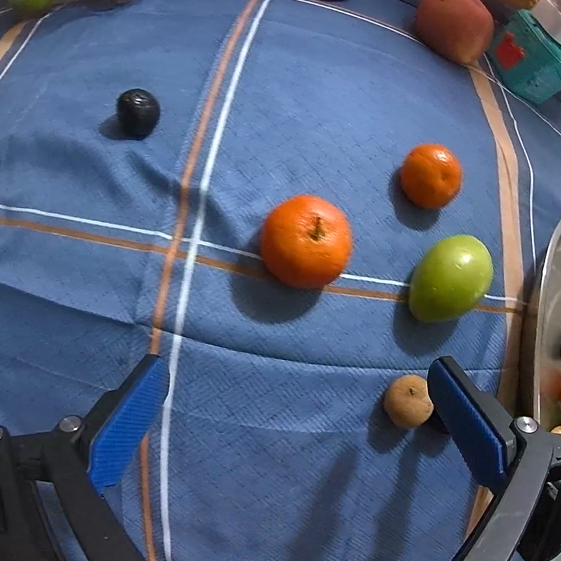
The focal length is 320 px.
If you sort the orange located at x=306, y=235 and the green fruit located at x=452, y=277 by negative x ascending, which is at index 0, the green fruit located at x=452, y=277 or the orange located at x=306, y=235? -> the green fruit
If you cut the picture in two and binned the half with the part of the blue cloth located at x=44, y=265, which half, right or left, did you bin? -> left
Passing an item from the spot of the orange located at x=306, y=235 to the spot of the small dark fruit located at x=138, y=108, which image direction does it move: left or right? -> left
